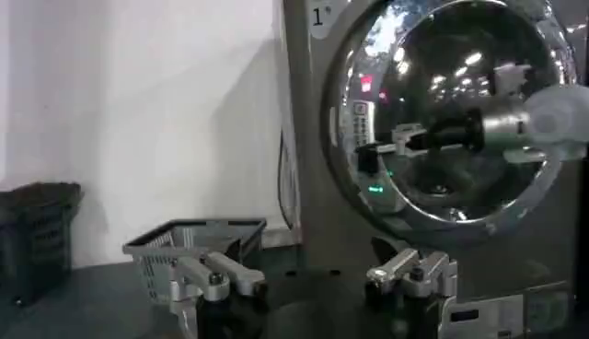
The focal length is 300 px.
(1) In terms of distance from the camera, does the point at column 390, row 218 exceed the point at column 281, row 157?
Solution: no
(2) What's the depth of the label @ column 360, row 122 in this frame? Answer in a sentence.
Solution: The label @ column 360, row 122 has a depth from the camera of 0.61 m.
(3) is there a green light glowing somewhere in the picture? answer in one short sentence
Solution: yes, there's a small green light glowing on the right side.
(4) Identify the one closer to the camera: the point at column 23, row 184 or the point at column 365, row 70. Answer in a sentence.
Solution: Looking at the point at column 23, row 184 and the point at column 365, row 70, what sits nearer the lens is the point at column 365, row 70.
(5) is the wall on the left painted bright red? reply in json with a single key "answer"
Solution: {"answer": "no"}
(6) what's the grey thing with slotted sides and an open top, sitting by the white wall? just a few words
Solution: a plastic basket
